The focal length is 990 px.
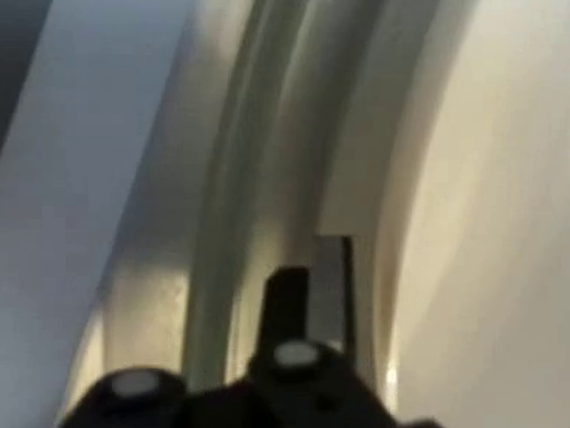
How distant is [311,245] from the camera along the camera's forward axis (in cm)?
17.2

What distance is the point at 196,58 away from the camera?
144 millimetres

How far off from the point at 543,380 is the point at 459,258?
2.74 inches

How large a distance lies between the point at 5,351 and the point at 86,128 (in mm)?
36

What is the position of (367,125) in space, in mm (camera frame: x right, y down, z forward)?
(15, -16, 179)

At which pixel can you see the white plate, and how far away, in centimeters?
[562, 71], 24.2 centimeters

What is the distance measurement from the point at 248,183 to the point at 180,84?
2.2 cm

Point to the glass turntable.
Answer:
[245, 173]

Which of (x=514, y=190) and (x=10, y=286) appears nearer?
(x=10, y=286)

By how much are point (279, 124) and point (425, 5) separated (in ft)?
0.145

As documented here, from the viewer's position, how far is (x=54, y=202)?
150 millimetres

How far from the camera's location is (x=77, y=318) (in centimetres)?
14.5

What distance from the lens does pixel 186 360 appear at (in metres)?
0.157

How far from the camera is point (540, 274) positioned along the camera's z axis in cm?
26.2

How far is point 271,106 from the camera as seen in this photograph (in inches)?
6.19

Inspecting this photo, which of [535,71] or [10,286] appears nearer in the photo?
[10,286]

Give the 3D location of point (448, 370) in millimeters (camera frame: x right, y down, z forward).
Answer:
(38, 36, 228)

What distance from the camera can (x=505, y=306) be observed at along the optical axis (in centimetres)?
24.8
